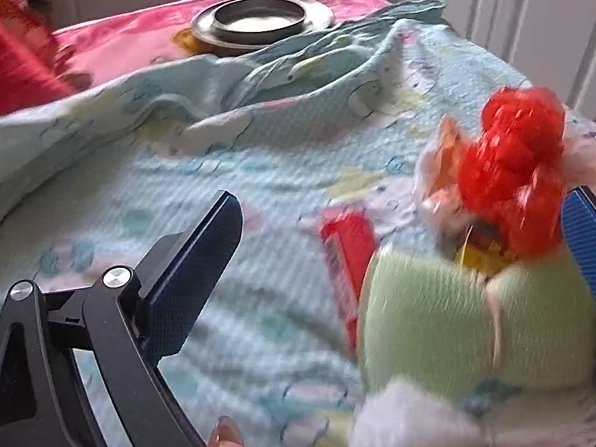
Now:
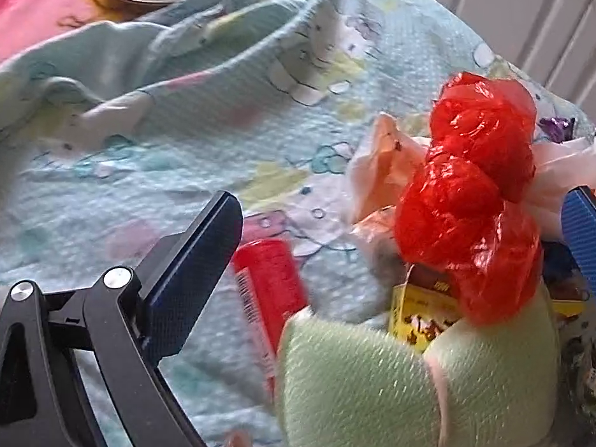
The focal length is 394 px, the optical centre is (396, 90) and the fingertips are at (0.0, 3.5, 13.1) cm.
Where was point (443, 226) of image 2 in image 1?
[492, 178]
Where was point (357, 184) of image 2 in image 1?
[425, 172]
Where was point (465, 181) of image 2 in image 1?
[508, 147]
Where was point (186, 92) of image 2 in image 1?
[280, 113]
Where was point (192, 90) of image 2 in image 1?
[285, 112]
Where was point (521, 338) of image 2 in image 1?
[558, 274]
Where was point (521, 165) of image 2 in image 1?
[552, 140]
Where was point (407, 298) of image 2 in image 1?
[466, 254]
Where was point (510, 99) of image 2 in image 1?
[542, 98]
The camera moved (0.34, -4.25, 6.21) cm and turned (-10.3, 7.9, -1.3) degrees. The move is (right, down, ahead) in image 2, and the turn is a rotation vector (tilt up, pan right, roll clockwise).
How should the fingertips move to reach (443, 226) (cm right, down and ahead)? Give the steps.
Match in image 1: (492, 178)
Lens distortion: small
With the camera's turn undone = (492, 178) rotated by (10.3, -7.9, 1.3) degrees = (433, 106)
Disparity in y = 106 - 226 = -120 px
Pixels from centre = 106 - 90 = 16 px
Depth = (focal length * move down - pixels from centre * move ahead) / disparity = (394 * (-4.25) - 16 * 6.21) / (-120) = (-1674.5 - 99.36) / (-120) = -1773.86 / (-120) = 14.8 cm
Right of the camera ≈ 1.9 cm
Down from the camera ≈ 5.4 cm
Offset = (right, down, depth) - fingertips = (1.9, 5.4, 14.8) - (0.0, 3.5, 13.1) = (1.9, 1.9, 1.7) cm
If I closed now, would that point be between the fingertips? no
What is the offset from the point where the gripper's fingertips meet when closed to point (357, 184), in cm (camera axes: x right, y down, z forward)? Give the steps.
Match in image 1: (425, 172)
Lens distortion: small
With the camera's turn undone = (425, 172) rotated by (10.3, -7.9, 1.3) degrees = (369, 100)
Disparity in y = 100 - 184 = -84 px
Pixels from centre = 100 - 90 = 10 px
Depth = (focal length * move down - pixels from centre * move ahead) / disparity = (394 * (-4.25) - 10 * 6.21) / (-84) = (-1674.5 - 62.1) / (-84) = -1736.6 / (-84) = 20.7 cm
Right of the camera = (x - centre x) * depth / focal length = (357 - 396) * 20.7 / 394 = -2.0 cm
Down from the camera = (y - centre y) * depth / focal length = (184 - 90) * 20.7 / 394 = 4.9 cm
Offset = (right, down, depth) - fingertips = (-2.0, 4.9, 20.7) - (0.0, 3.5, 13.1) = (-2.0, 1.4, 7.6) cm
If I closed now, would that point be between the fingertips? no
